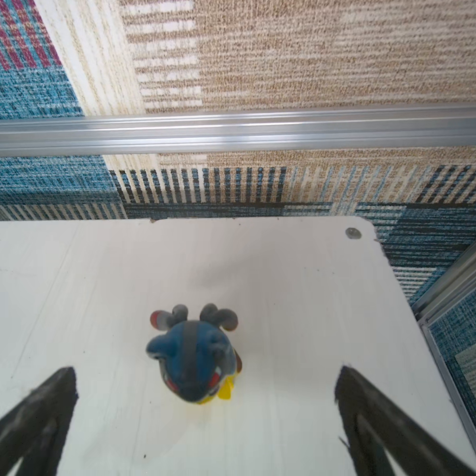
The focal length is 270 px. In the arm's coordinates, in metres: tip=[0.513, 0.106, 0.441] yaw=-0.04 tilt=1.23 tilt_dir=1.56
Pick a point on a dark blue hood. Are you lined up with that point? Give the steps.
Dark blue hood: at (192, 361)
Spot straight below the gripper: (214, 431)
Error right in the image ≈ -0.006 m
Error up in the image ≈ 0.013 m
Image right, in the arm's axes = (cos(yaw), sin(yaw)) = (cos(-0.04), sin(-0.04)) = (0.999, -0.040)
Image up, in the arm's axes = (-sin(yaw), cos(yaw)) = (0.040, 0.999)
Move = error right × image right + error up × image up = -0.006 × (0.999, -0.040) + 0.013 × (0.040, 0.999) = (-0.005, 0.013) m
Target = tip + move = (0.513, 0.106) + (-0.005, 0.013) = (0.508, 0.119) m
Length of the move = √((-0.005)² + 0.013²) = 0.014 m
Lined up (within 0.02 m)? 0.014 < 0.02, so yes
